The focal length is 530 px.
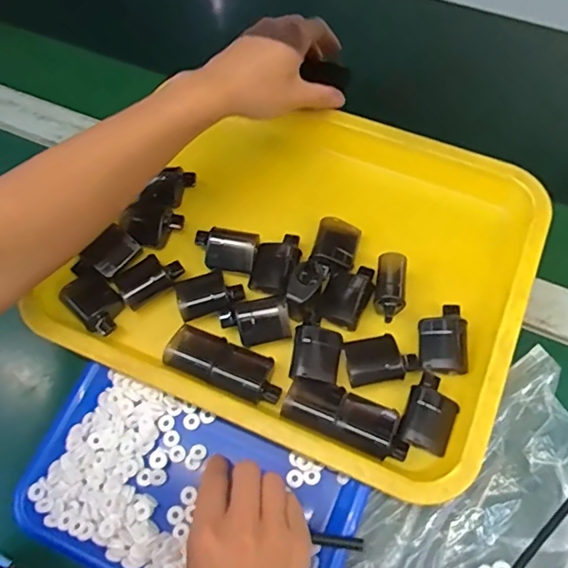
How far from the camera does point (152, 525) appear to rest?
1.343 feet

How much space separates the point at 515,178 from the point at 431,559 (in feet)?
1.039

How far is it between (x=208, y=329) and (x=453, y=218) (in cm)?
23.3

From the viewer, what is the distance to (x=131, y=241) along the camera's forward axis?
1.546ft

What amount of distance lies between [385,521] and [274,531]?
0.343 ft

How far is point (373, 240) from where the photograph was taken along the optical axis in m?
0.472

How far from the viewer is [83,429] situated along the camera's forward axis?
1.430 ft

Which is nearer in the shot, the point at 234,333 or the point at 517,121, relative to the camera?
the point at 234,333

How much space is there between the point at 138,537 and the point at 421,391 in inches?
9.38

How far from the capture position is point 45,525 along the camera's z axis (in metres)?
0.401

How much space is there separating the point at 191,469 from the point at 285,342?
12.7 cm

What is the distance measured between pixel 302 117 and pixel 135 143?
0.565 feet

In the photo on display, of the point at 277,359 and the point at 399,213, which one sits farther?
the point at 399,213

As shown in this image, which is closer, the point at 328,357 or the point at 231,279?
the point at 328,357

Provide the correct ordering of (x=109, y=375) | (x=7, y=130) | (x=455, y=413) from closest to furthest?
(x=455, y=413), (x=109, y=375), (x=7, y=130)

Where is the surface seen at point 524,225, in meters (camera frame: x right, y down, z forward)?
(0.201, -0.049, 0.441)

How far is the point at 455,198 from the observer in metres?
0.466

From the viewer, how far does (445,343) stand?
0.420m

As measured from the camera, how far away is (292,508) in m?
0.368

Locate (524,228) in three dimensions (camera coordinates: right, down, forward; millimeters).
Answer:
(201, -47, 441)

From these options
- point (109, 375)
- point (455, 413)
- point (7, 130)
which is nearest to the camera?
point (455, 413)

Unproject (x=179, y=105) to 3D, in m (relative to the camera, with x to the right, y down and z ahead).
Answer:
(-0.083, -0.141, 0.414)

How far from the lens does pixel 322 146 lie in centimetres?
49.1
